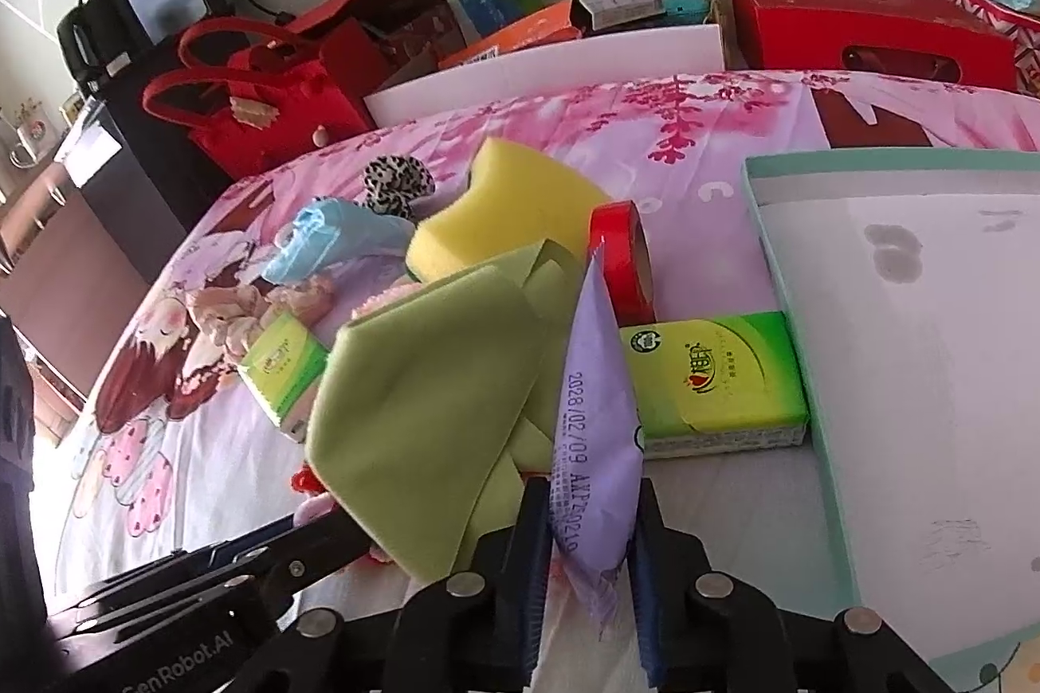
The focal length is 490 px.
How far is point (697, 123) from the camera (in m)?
0.315
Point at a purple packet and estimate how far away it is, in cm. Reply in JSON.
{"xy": [598, 460], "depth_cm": 11.0}
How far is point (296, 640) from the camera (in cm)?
5.9
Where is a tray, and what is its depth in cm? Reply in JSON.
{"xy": [1001, 323], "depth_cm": 15.7}
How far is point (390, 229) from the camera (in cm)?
26.2
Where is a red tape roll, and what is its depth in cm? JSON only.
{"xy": [615, 230], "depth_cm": 17.5}
